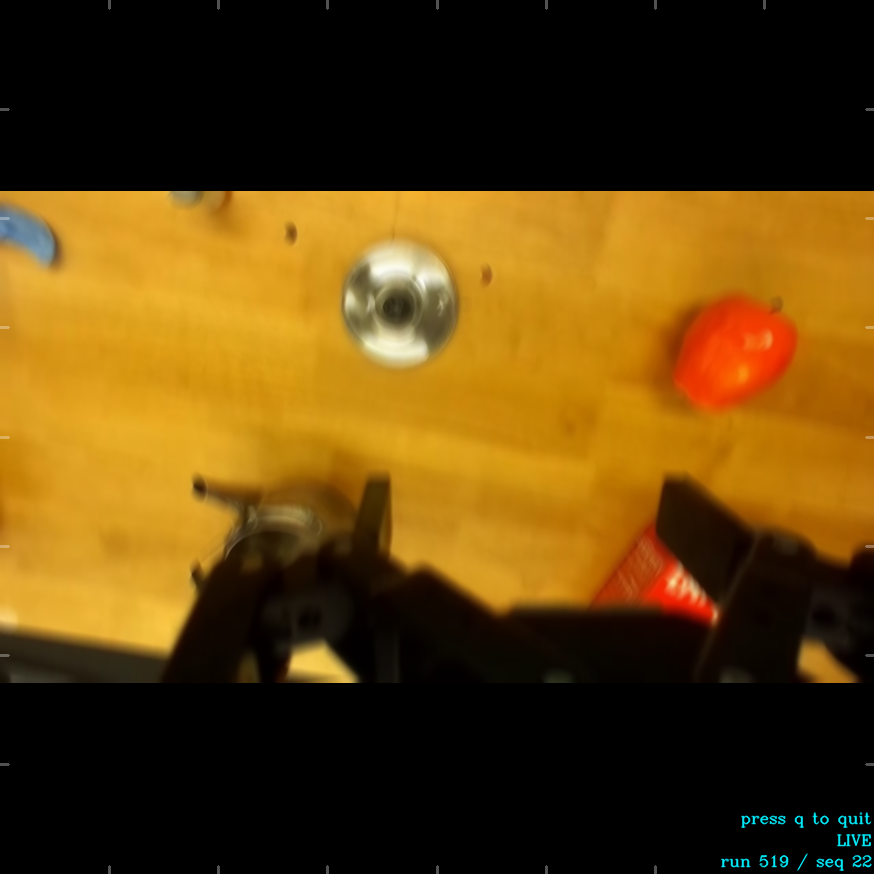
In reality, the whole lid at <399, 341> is 93 mm wide.
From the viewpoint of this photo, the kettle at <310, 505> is 424 mm away.
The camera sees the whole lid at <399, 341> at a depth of 407 mm.
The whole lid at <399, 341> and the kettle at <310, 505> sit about 157 mm from each other.
